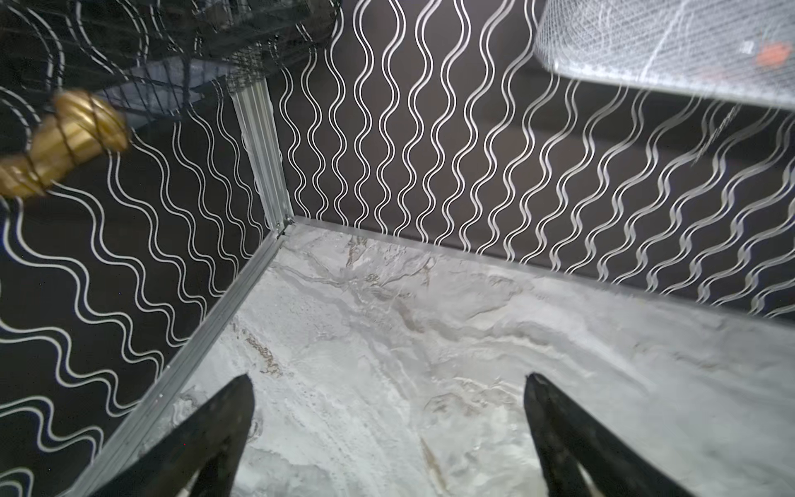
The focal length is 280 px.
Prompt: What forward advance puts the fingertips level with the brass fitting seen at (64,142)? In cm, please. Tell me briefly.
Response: About 6.5 centimeters, forward only.

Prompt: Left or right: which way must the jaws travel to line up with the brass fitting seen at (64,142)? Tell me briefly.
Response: My answer: left.

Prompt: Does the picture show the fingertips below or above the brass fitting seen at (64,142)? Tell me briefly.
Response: In the picture, the fingertips are below the brass fitting seen at (64,142).

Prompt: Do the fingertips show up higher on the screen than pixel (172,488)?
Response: Yes.

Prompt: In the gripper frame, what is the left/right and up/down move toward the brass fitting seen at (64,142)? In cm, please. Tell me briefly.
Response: It's 14.1 centimeters to the left and 6.7 centimeters up.

